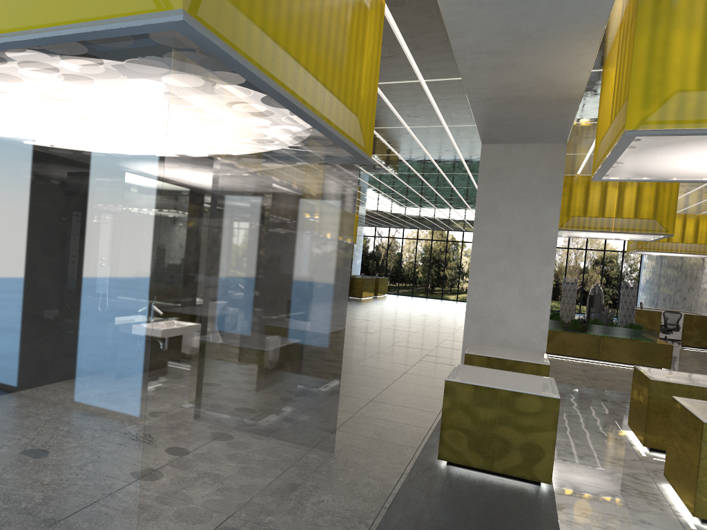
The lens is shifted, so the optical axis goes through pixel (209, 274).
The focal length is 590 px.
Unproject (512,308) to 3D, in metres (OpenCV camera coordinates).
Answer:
(6.47, 0.73, 12.61)

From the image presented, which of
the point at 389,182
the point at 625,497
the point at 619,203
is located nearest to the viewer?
the point at 625,497

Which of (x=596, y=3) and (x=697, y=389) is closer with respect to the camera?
(x=596, y=3)

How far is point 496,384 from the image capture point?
7470mm

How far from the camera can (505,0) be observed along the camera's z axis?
6052mm

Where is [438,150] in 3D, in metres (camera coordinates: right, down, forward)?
(6.46, -3.49, 16.68)

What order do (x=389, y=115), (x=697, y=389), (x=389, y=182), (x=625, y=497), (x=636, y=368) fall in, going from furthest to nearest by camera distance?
(x=389, y=182) → (x=389, y=115) → (x=636, y=368) → (x=697, y=389) → (x=625, y=497)

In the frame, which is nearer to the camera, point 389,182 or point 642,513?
point 642,513

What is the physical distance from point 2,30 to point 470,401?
6.67 meters

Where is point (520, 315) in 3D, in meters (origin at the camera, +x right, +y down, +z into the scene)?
(6.61, 0.89, 12.54)

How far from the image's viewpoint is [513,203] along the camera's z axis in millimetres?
12613

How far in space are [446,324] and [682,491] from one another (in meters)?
21.5

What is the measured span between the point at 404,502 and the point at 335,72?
4.64 metres

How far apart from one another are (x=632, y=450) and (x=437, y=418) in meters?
2.83

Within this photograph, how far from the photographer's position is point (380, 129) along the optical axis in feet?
48.0

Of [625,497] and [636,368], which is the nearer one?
[625,497]

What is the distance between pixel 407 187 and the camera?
2486 centimetres

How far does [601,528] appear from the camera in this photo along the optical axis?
6140 mm

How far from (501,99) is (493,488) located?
6.03m

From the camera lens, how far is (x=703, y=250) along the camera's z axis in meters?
25.8

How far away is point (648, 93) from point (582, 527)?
4.56m

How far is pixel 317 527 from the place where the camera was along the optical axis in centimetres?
562

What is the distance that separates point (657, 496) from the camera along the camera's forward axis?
7208 millimetres
